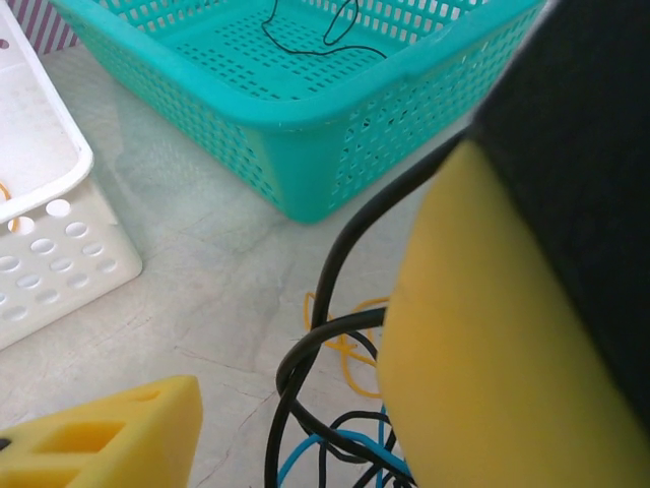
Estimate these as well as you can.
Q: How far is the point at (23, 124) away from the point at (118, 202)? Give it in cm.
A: About 13.5 centimetres apart.
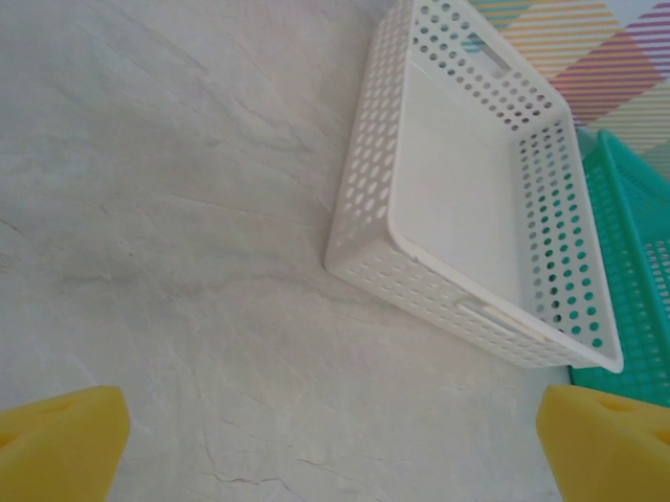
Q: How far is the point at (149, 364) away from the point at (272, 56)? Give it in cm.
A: About 26.4 centimetres apart.
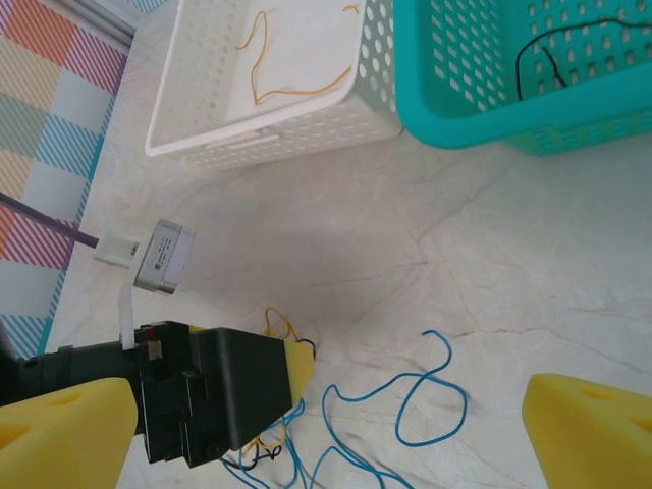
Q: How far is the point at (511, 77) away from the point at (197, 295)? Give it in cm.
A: About 34.5 centimetres apart.
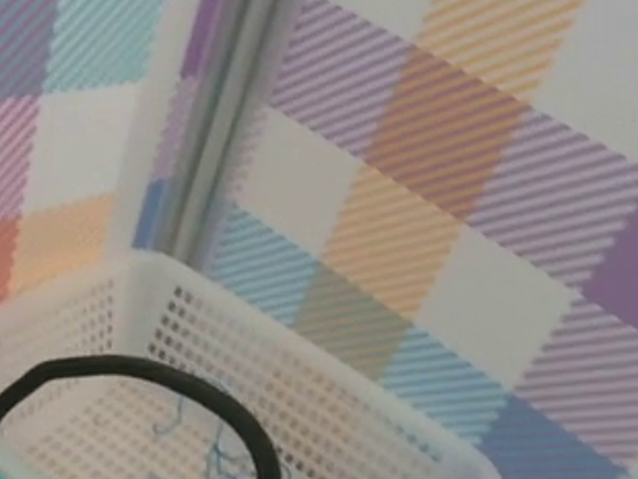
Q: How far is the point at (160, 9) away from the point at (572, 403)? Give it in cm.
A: About 37.9 centimetres apart.
